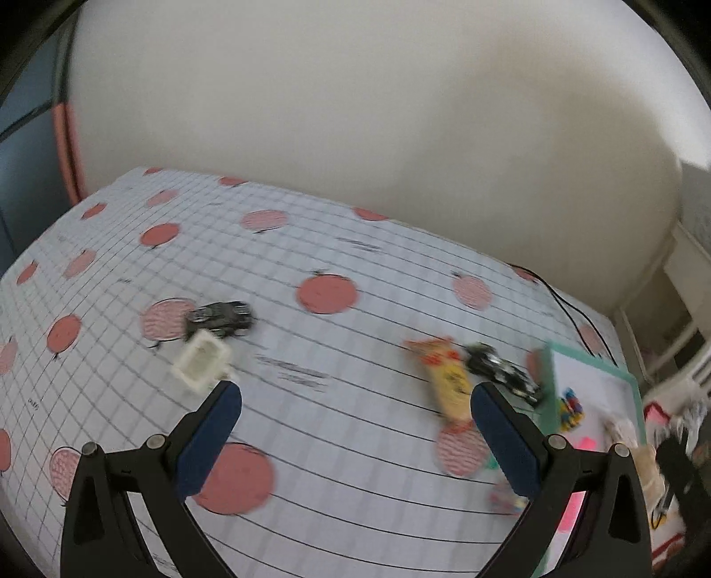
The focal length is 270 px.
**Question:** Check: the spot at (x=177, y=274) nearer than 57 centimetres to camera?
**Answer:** Yes

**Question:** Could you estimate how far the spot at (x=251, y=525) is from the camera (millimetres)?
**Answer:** Roughly 144 millimetres

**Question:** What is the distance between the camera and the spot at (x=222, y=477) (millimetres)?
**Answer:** Roughly 164 millimetres

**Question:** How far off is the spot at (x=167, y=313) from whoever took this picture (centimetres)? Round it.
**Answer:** Roughly 25 centimetres

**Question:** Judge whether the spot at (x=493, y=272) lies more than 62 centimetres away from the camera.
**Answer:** No

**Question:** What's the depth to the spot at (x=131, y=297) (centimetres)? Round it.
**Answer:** Roughly 26 centimetres

